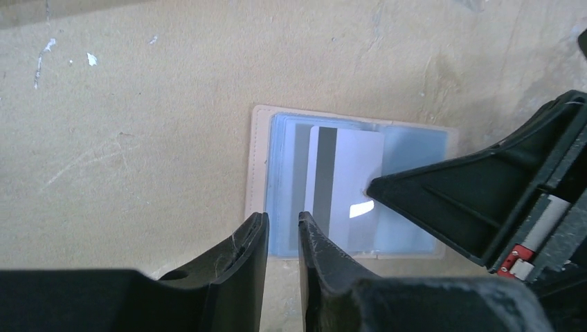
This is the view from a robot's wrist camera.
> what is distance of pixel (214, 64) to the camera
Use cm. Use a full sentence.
From the lens, pixel (214, 64) is about 19.0 cm away.
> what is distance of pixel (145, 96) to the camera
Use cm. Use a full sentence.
From the lens, pixel (145, 96) is about 18.3 cm away.
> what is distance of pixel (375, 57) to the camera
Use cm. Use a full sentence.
From the lens, pixel (375, 57) is about 21.6 cm away.
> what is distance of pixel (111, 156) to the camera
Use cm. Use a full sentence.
From the lens, pixel (111, 156) is about 18.1 cm away.
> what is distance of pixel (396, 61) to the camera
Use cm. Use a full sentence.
From the lens, pixel (396, 61) is about 22.0 cm away.
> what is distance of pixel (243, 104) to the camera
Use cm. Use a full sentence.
From the lens, pixel (243, 104) is about 19.7 cm away.
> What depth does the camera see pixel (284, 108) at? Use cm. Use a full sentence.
From the look of it, pixel (284, 108) is 20.3 cm from the camera.
